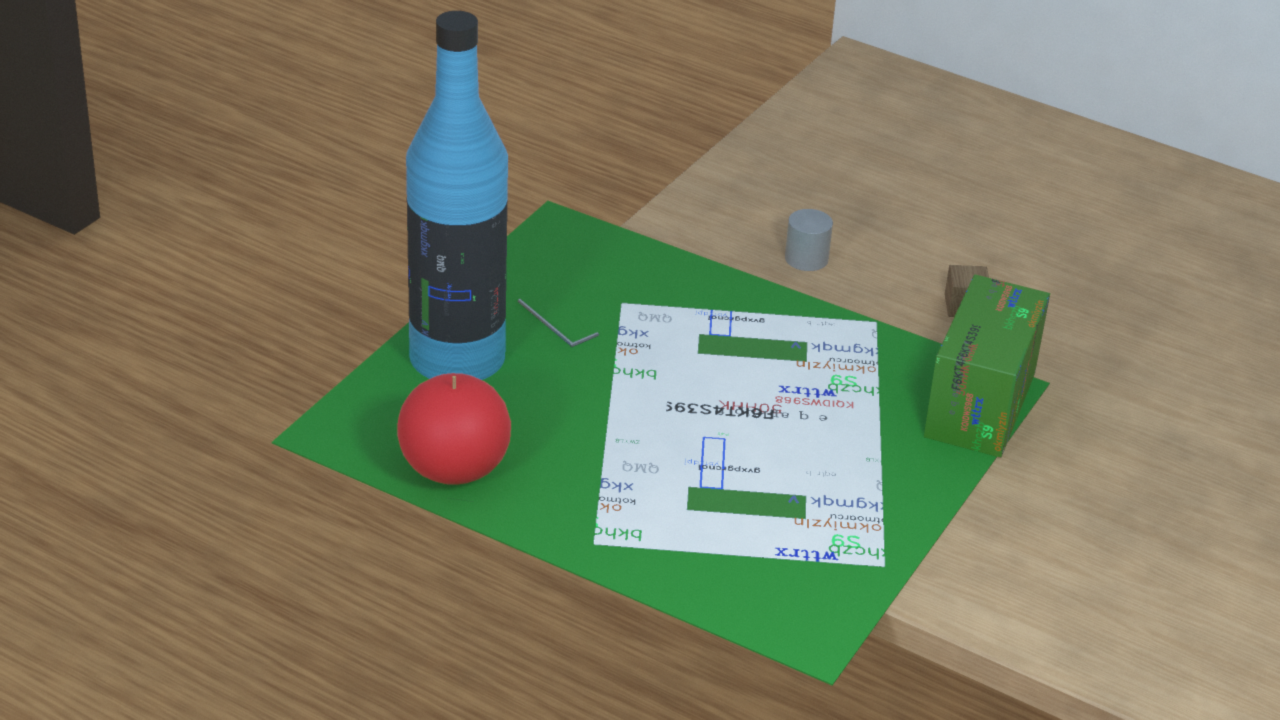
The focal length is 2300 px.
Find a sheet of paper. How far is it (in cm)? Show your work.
Position in the image: (744, 436)
Edges: (608, 423), (880, 444)
Size in pixels = √((880 − 608)² + (444 − 423)²) = 273 px
Actual size ≈ 21.0 cm
Distance from the camera = focal length × actual size ÷ size in pixels = 2300 × 21.0 ÷ 273 = 176.9 cm
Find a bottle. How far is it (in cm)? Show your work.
Position in the image: (457, 218)
Edges: (407, 195), (507, 195)
Size in pixels = 507 − 407 = 100 px
Actual size ≈ 7.4 cm
Distance from the camera = focal length × actual size ÷ size in pixels = 2300 × 7.4 ÷ 100 = 170.2 cm
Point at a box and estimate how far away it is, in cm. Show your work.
Position in the image: (986, 365)
Edges: (963, 447), (1007, 282)
Size in pixels = √((1007 − 963)² + (447 − 282)²) = 171 px
Actual size ≈ 13.8 cm
Distance from the camera = focal length × actual size ÷ size in pixels = 2300 × 13.8 ÷ 171 = 185.6 cm
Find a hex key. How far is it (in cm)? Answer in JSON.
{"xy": [555, 330], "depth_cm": 185.4}
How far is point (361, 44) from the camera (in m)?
3.503
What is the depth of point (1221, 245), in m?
2.005
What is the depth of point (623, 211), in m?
3.174
